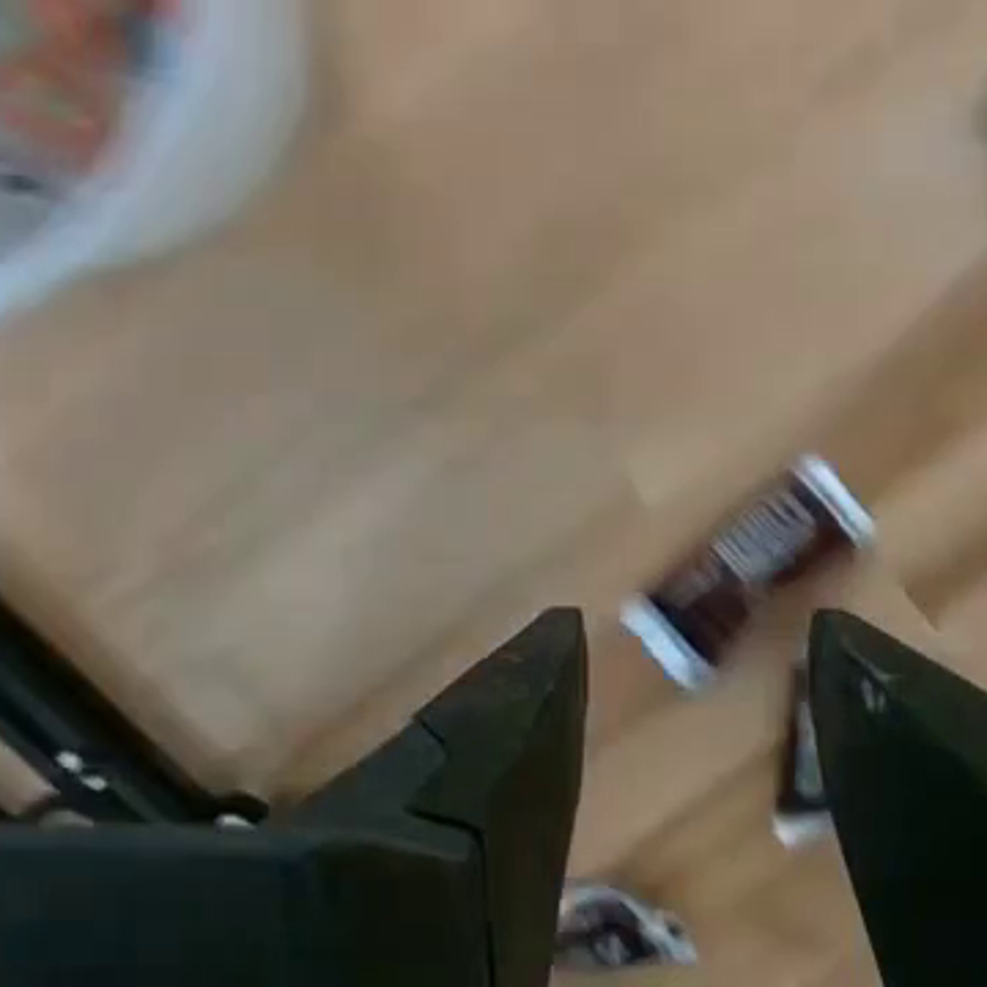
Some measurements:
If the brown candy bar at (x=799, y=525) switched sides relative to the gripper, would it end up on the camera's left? yes
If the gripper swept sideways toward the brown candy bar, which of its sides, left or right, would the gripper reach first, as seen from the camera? left
